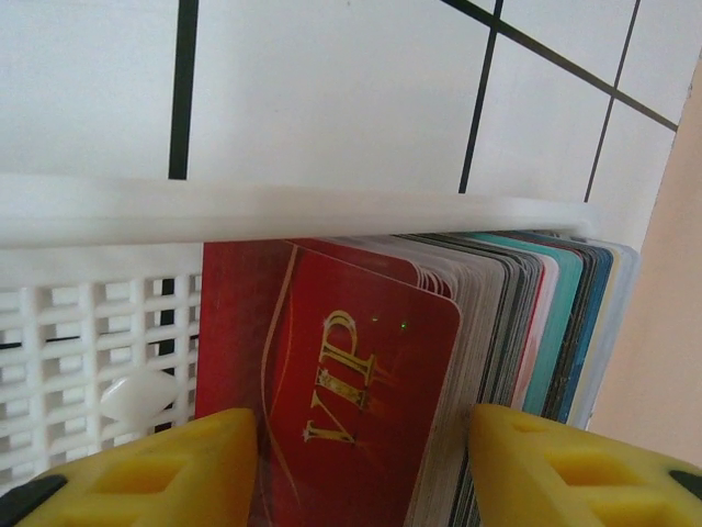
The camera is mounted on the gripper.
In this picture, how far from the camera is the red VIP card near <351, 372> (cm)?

around 8.3 cm

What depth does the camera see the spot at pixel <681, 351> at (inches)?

around 11.5 in

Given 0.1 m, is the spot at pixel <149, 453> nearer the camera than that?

yes

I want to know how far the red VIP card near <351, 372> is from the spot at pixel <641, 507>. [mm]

around 48 mm

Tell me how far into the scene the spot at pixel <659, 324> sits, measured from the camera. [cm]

around 30.0 cm

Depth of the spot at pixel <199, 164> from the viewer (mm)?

around 97 mm

